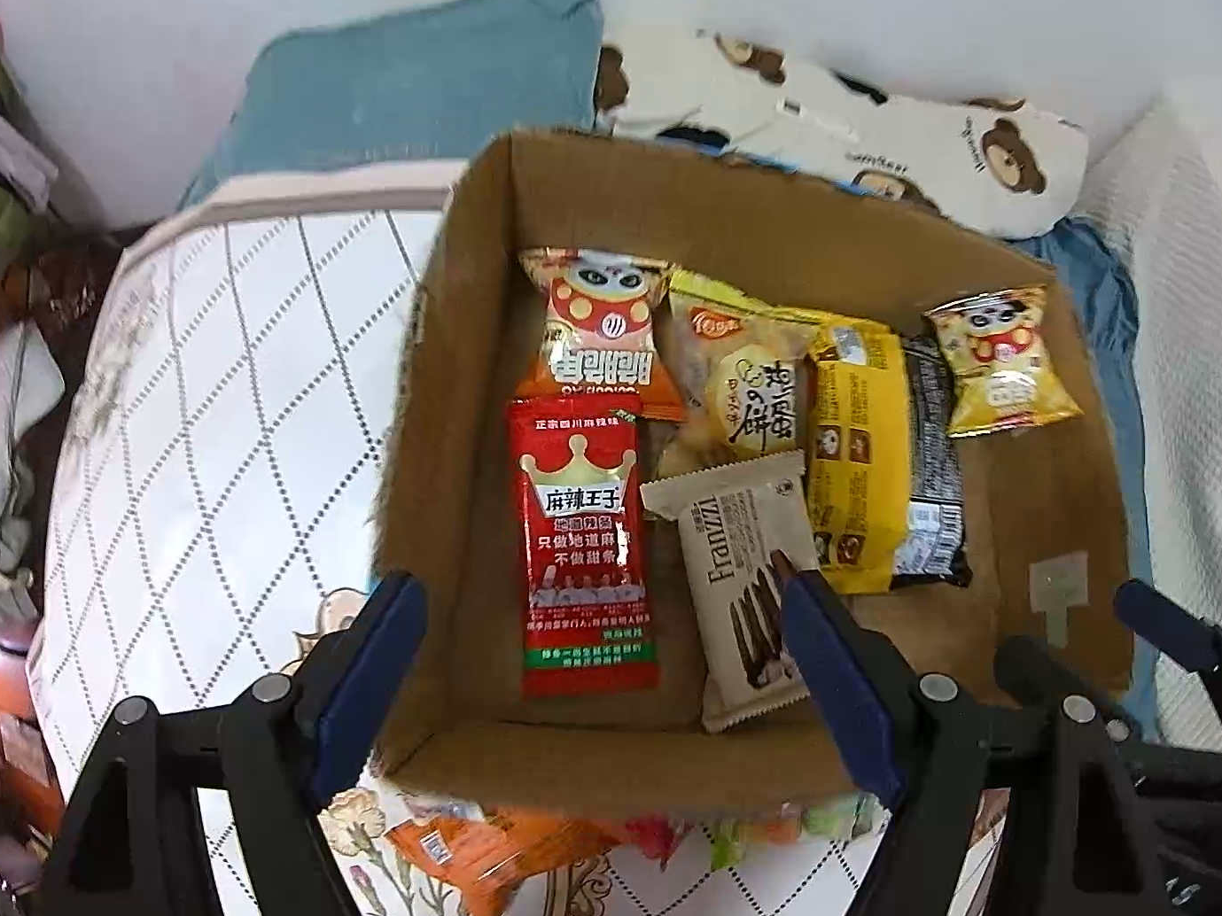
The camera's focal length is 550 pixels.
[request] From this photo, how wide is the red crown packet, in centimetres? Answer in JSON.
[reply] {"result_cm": 5.3}
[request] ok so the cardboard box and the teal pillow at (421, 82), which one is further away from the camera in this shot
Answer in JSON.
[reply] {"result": "teal pillow"}
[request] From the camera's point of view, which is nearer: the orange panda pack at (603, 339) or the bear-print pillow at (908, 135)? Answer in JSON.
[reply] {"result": "orange panda pack"}
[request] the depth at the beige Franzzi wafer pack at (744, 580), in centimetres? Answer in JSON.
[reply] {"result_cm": 22.2}
